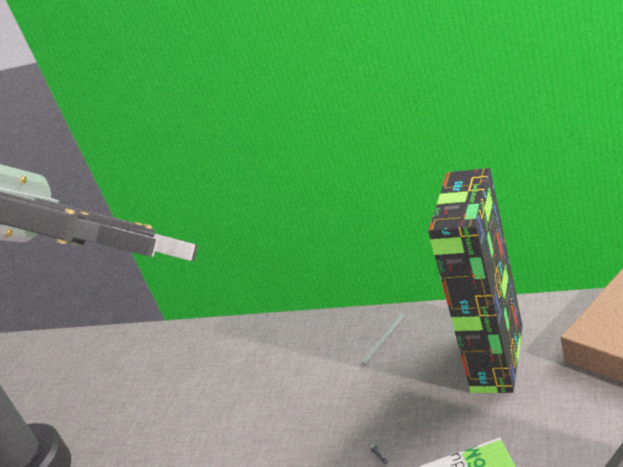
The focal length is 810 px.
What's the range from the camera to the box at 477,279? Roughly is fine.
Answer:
636 millimeters
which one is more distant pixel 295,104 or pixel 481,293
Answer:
Pixel 295,104
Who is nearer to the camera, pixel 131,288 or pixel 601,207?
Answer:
Pixel 601,207
